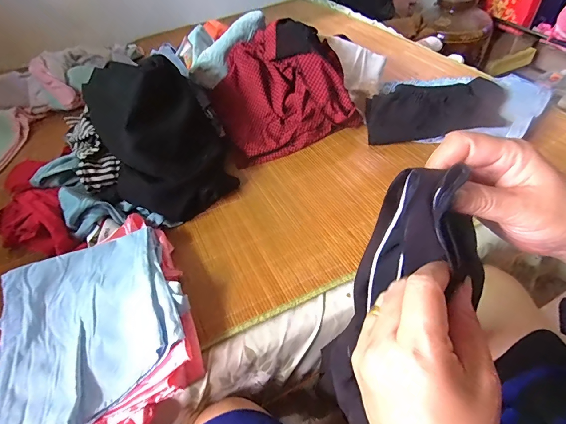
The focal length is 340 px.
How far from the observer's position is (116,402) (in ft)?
1.40

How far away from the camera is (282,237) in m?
0.60

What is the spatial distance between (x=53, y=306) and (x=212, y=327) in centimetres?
24.4

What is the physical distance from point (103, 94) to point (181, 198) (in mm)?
255

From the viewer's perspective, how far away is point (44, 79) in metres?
0.98

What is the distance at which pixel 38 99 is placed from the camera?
3.340 ft

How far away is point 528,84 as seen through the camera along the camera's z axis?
763 millimetres

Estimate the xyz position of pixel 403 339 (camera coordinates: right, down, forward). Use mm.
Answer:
(60, 64, 169)

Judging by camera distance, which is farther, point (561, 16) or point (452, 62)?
point (561, 16)

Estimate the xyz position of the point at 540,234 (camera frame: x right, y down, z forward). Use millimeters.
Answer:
(162, 14, 212)

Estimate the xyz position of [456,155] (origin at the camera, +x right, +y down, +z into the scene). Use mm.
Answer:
(109, -36, 212)

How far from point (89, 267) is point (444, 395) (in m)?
0.55

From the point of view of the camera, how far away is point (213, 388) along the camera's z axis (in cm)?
47.7

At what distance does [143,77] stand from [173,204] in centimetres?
25.1

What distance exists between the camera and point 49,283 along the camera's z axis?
1.735 feet

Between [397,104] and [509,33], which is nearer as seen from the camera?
[397,104]

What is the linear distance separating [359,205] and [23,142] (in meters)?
0.93

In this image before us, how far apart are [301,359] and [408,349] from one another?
403 mm

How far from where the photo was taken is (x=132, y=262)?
53.5 cm

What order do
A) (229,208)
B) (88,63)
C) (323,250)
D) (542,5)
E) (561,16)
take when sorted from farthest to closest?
1. (542,5)
2. (561,16)
3. (88,63)
4. (229,208)
5. (323,250)

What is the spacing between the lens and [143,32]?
1780mm

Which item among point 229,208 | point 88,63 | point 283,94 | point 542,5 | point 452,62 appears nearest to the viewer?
point 229,208

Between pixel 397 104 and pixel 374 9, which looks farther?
pixel 374 9
